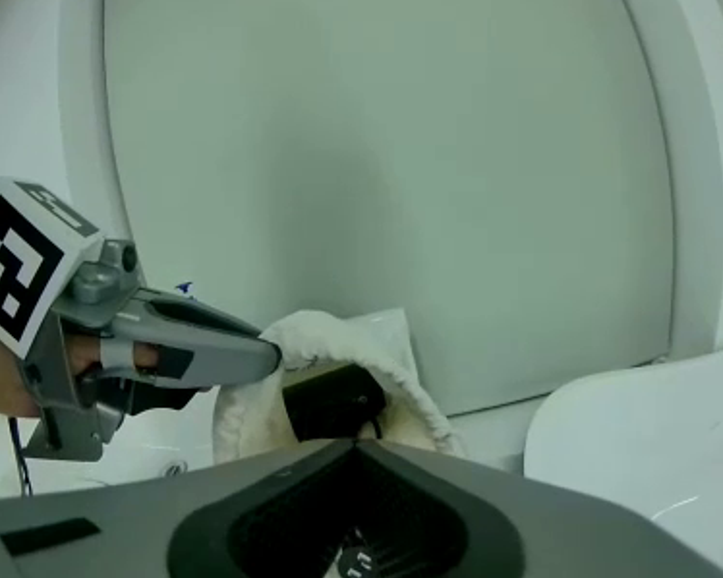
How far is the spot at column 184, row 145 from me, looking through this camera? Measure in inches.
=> 26.6 in or so.
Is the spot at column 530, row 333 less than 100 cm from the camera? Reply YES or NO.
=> YES
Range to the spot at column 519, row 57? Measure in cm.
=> About 53.4 cm.
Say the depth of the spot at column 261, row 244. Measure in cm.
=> 71.6 cm.
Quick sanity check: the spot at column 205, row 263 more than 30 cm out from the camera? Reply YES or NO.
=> YES
